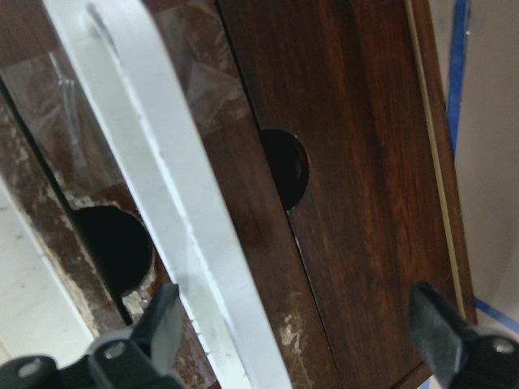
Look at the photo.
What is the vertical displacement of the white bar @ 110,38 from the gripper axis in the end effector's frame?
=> 0.092 metres up
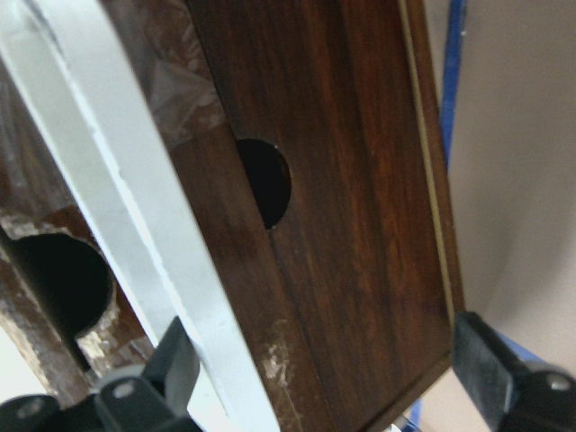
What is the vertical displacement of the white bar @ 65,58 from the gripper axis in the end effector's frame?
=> 0.086 metres up
